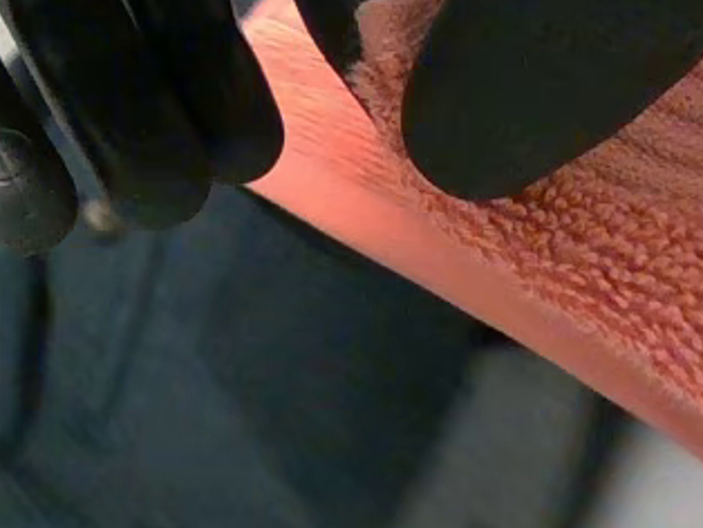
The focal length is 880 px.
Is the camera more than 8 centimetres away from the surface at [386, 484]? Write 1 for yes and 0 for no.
1
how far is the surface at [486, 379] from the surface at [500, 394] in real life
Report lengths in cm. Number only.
0.5
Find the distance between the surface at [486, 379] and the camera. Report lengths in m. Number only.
0.205
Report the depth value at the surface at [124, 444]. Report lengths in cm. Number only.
22.4
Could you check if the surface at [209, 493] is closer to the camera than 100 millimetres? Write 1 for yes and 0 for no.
0
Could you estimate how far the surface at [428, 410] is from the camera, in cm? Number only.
20.7
